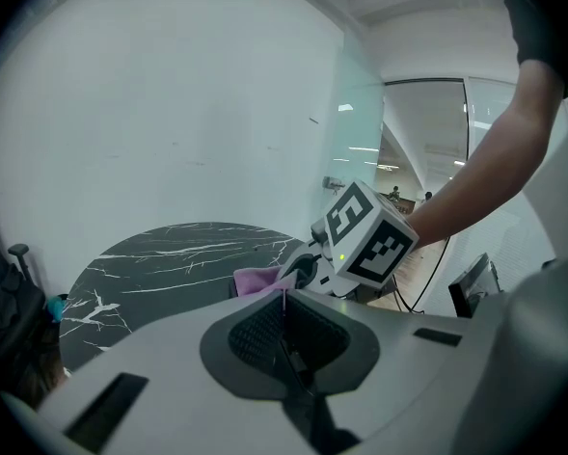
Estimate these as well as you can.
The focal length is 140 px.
the spot at 365,290 camera distance: 132 millimeters
camera depth of the spot at 242,253: 485 millimeters
est. distance the spot at 409,225 to the spot at 348,225: 65 millimeters
shallower of the spot at 311,242 and the spot at 409,225: the spot at 409,225
the spot at 348,225 camera depth: 122 millimeters
distance the spot at 229,128 to the spot at 311,242: 698 millimeters
lens-to-spot at 229,128 distance: 595 millimeters
